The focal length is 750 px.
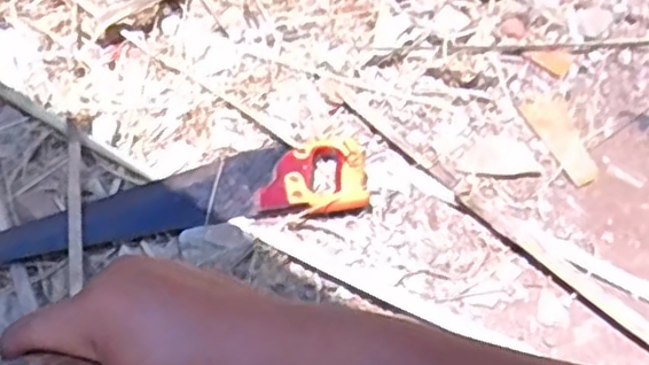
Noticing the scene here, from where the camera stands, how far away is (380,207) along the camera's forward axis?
1.00 metres

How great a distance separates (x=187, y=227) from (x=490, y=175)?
433mm

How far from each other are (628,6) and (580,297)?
655 millimetres

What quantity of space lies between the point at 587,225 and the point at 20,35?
86.8 centimetres

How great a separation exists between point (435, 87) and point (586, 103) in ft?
0.81

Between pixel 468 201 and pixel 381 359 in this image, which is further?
pixel 468 201

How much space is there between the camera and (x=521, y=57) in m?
1.18

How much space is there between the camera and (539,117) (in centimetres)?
112.9

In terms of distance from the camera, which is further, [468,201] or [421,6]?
[421,6]

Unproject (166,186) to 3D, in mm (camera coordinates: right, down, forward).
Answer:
(-204, 6, 967)

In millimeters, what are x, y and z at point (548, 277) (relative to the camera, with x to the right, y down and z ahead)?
(290, 122, 957)

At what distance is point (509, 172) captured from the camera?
1.07 metres

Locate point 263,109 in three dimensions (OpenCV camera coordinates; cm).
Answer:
(-8.7, -10.3, 107.0)

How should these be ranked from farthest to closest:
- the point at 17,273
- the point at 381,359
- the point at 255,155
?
the point at 255,155, the point at 17,273, the point at 381,359

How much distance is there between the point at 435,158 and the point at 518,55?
26.6 centimetres

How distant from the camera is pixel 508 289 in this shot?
957mm

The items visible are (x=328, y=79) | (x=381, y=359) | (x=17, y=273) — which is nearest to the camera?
(x=381, y=359)

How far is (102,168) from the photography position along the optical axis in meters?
0.98

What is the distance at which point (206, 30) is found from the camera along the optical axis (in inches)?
45.69

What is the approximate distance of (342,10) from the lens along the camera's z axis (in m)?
1.21

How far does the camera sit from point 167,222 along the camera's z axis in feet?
3.04

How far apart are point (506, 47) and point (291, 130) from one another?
0.40 m

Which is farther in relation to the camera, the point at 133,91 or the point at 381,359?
the point at 133,91
